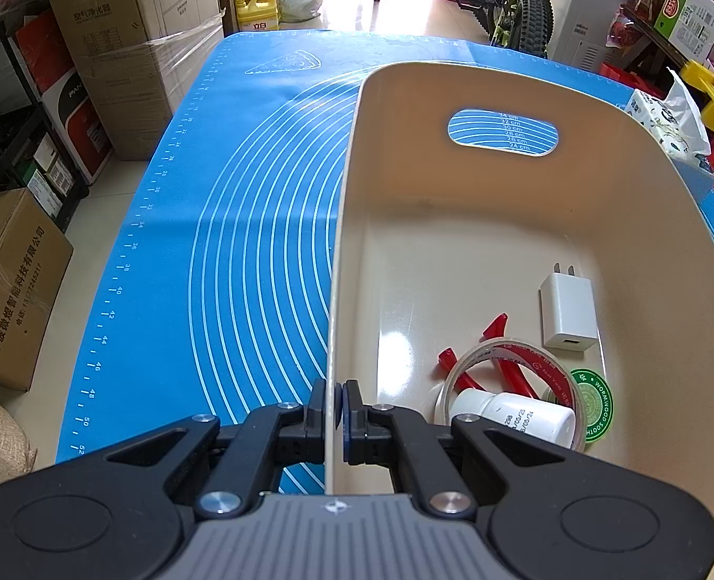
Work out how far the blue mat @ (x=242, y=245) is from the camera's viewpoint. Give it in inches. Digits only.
10.7
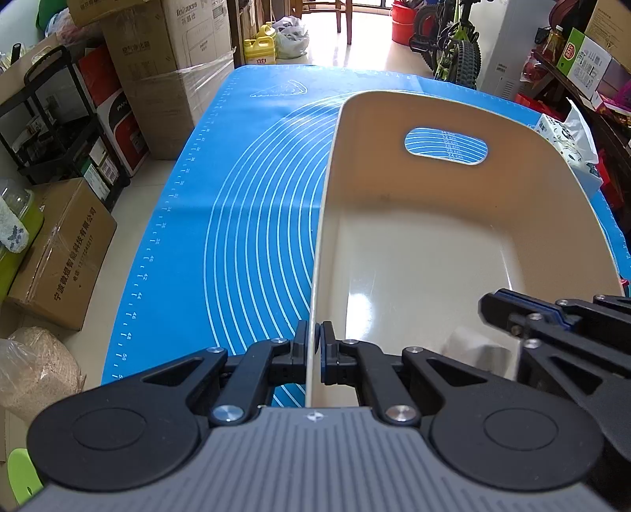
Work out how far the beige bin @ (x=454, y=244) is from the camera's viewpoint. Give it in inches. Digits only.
10.3
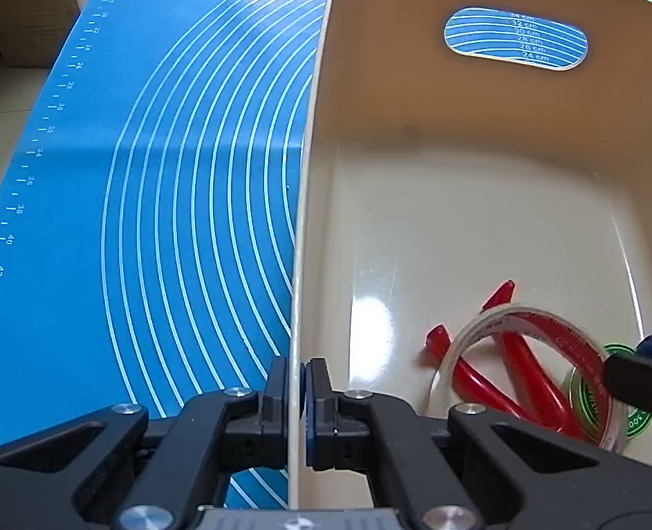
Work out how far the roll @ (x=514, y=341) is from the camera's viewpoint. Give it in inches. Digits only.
8.9
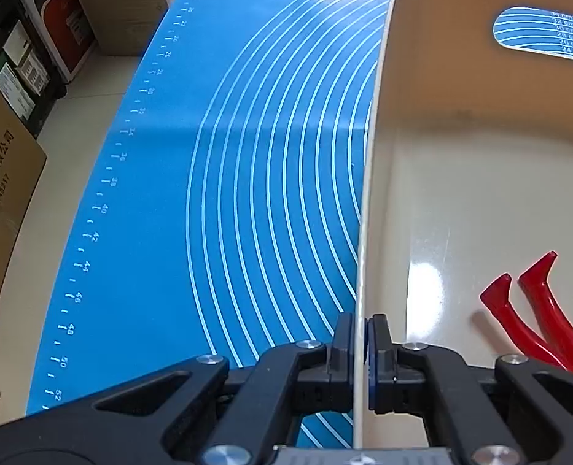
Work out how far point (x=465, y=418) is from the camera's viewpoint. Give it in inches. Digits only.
2.6
